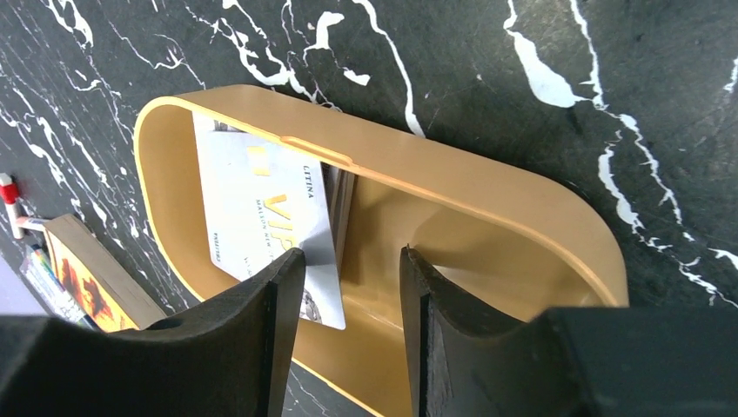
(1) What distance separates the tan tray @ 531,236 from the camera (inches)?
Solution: About 3.3in
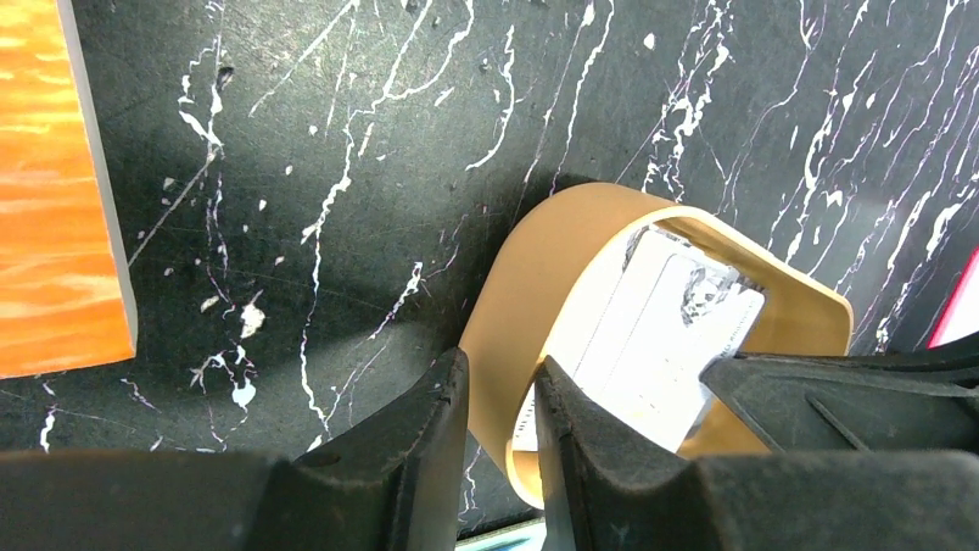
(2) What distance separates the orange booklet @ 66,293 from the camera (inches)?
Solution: About 3.7in
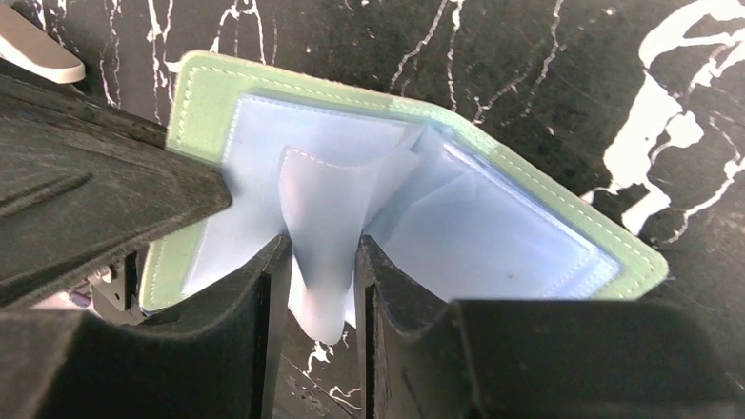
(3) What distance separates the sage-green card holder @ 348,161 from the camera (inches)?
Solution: About 4.9in
